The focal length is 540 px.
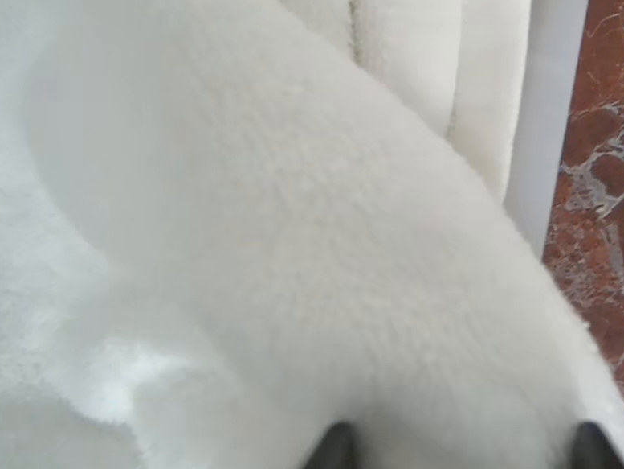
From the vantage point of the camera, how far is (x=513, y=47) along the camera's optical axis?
0.346ft

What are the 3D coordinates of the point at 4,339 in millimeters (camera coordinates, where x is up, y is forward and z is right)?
(-22, 165, -71)

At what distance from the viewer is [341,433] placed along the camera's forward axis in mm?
98

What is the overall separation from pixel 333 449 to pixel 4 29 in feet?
0.386

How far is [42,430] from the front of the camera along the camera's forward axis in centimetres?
16.4

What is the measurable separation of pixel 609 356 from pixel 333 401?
0.607ft

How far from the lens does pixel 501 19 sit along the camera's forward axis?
0.105 meters

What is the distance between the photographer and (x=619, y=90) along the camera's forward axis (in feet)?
0.694

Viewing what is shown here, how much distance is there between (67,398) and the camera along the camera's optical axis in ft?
0.521

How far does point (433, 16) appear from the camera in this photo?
0.107m

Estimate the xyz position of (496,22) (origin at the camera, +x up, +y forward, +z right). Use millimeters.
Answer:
(42, 106, 39)

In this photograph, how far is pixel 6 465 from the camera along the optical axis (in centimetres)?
16.6

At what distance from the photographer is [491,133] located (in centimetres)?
11.1

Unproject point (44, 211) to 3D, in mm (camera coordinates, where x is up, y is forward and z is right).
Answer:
(7, 153, -61)
